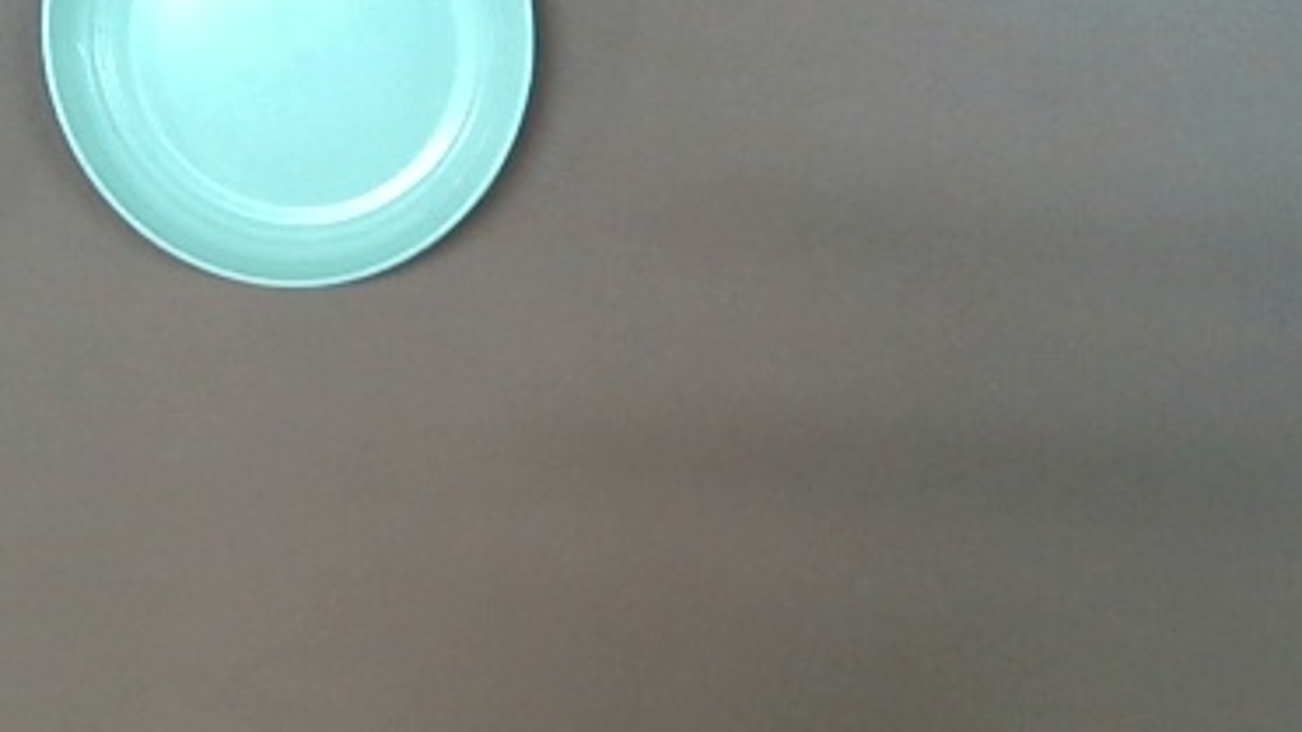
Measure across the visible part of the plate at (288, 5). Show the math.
Real size ≈ 19.8 cm
Opposite edges: (43, 33), (533, 33)
Apparent size = 533 - 43 = 490 px
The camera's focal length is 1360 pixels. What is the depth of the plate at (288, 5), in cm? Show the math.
Distance = focal length · real size / apparent size = 1360 · 19.8 / 490 = 55.0 cm
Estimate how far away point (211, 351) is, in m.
0.605
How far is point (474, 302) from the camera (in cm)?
59.7
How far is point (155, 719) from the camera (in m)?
0.657
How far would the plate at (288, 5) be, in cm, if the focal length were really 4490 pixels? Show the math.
Distance = focal length · real size / apparent size = 4490 · 19.8 / 490 = 181.4 cm
